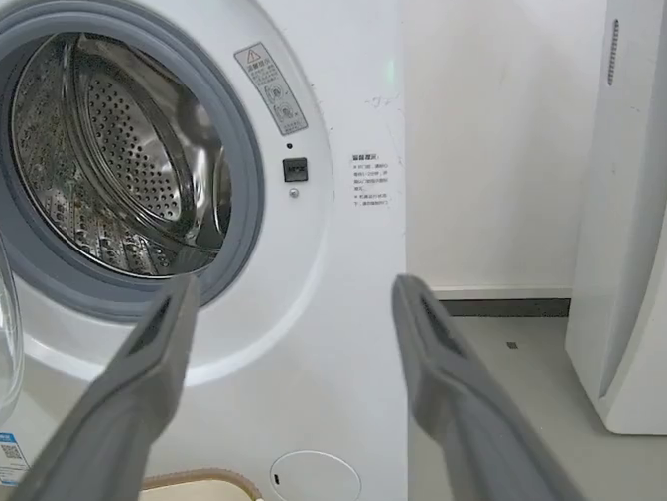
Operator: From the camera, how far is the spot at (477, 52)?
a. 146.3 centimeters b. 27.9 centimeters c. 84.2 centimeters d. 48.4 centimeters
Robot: c.
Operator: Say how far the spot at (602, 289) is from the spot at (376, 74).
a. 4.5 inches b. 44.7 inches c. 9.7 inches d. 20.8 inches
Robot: d.
